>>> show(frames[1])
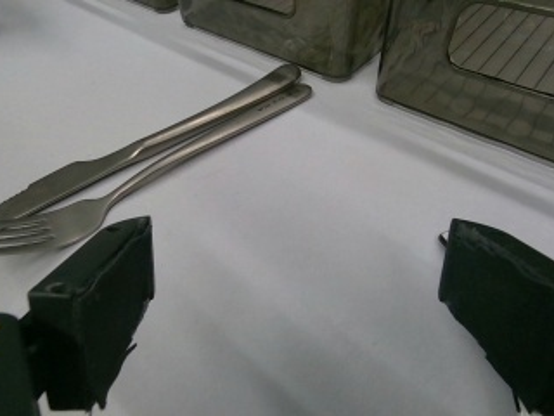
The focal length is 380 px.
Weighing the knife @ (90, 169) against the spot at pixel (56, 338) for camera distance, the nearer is the spot at pixel (56, 338).
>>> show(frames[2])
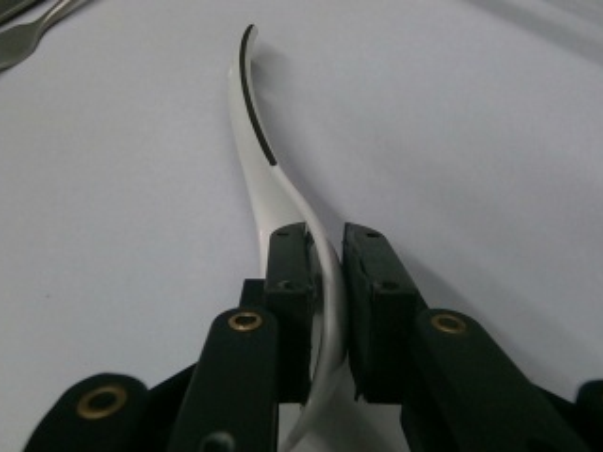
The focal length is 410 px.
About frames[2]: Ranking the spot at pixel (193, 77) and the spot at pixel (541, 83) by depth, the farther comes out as the spot at pixel (193, 77).
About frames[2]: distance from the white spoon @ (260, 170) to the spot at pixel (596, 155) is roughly 9.5 cm
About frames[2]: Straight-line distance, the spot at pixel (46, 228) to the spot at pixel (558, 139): 16.5 cm.
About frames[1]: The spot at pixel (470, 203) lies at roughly 16.5 cm from the camera.
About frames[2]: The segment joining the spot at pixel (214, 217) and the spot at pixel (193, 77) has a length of 6.1 cm.
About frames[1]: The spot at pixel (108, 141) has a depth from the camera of 20.3 cm.
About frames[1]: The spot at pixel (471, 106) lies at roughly 18.6 cm from the camera.
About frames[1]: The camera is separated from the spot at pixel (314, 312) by 13.6 cm.
